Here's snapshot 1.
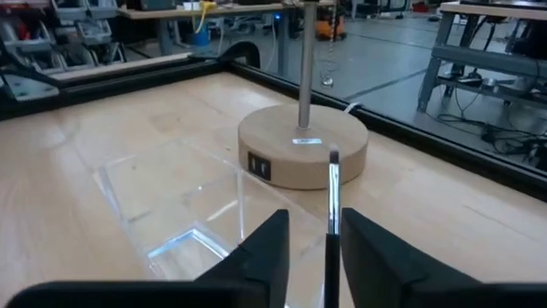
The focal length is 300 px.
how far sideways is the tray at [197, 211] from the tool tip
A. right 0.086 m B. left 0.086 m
B. left 0.086 m
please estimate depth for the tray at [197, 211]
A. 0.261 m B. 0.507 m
A. 0.261 m
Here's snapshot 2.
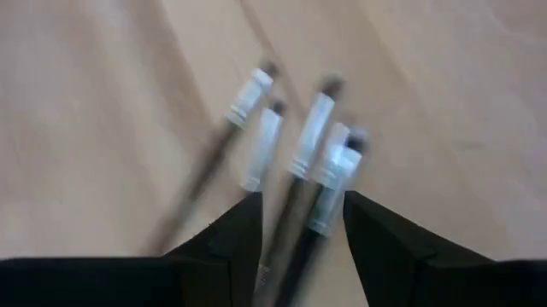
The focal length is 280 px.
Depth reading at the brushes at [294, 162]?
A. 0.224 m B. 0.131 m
B. 0.131 m
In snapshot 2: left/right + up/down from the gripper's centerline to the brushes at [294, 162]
Left 0.001 m, then up 0.006 m
